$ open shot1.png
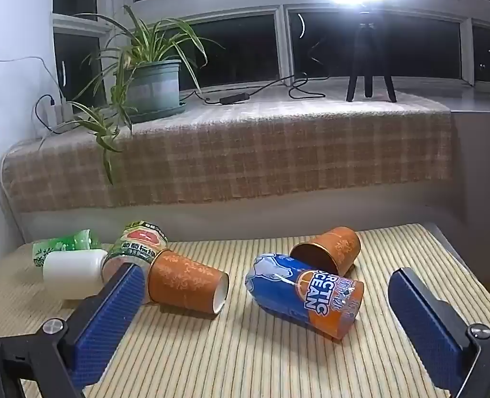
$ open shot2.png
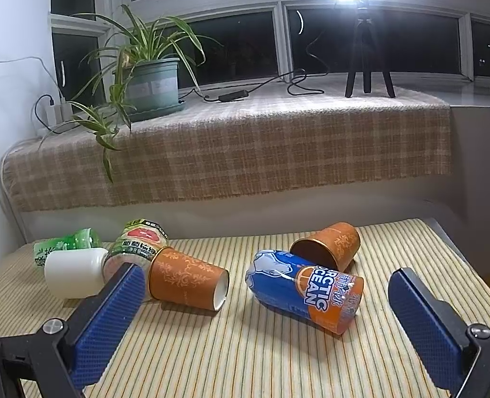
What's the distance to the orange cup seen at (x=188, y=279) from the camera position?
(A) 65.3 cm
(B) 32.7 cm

B

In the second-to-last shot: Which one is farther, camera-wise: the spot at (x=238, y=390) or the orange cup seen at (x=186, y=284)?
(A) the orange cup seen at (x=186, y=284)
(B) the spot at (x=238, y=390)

A

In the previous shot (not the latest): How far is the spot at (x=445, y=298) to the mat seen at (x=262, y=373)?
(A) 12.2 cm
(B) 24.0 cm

B

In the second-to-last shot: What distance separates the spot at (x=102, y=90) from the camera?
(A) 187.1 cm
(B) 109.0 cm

B

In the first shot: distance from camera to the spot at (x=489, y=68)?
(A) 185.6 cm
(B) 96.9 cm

B

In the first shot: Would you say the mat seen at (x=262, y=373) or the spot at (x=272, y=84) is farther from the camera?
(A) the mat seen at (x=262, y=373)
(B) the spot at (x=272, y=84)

B

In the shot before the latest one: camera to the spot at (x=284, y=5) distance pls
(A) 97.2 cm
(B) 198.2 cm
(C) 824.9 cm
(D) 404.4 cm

A

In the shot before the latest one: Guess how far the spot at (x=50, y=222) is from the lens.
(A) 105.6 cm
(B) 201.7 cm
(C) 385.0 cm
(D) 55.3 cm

D

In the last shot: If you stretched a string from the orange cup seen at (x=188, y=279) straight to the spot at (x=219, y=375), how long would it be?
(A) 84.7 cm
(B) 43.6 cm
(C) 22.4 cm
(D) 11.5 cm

D

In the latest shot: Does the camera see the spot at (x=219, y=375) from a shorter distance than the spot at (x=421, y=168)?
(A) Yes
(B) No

A

